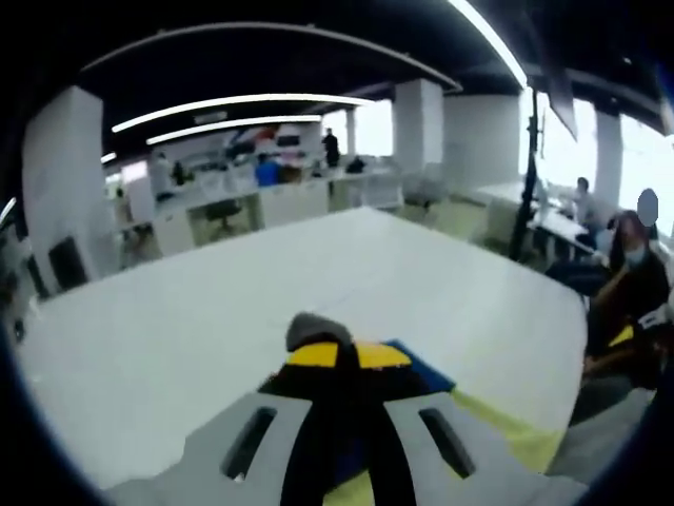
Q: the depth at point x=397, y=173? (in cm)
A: The depth is 257.4 centimetres.
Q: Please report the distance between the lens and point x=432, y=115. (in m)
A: Estimated at 3.660 metres.
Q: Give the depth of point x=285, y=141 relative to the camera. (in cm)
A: Maybe 468.8 centimetres.
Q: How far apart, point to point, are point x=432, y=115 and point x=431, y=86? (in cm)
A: roughly 64.8 centimetres
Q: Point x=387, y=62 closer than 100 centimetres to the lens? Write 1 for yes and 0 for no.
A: 0
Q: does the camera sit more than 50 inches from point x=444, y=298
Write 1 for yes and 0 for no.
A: 0
